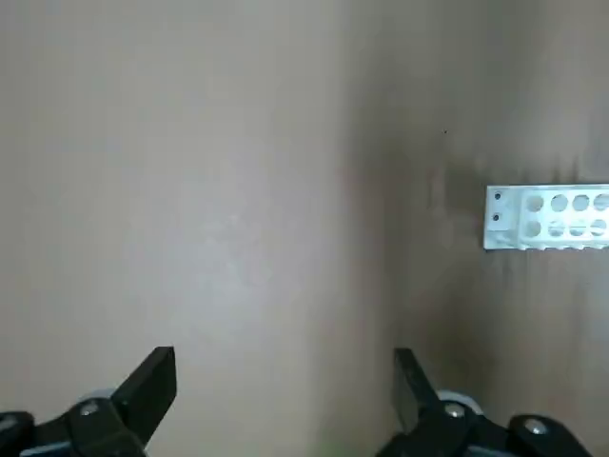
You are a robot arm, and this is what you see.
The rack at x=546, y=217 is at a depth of 48.6cm.
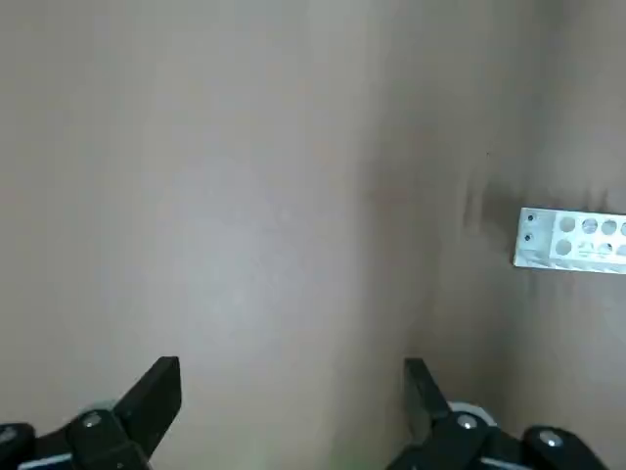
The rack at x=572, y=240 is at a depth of 54.6cm.
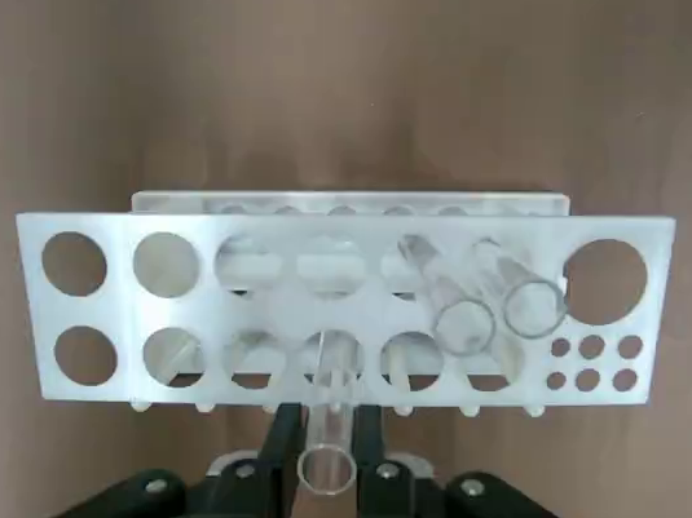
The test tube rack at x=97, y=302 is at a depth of 17.7cm.
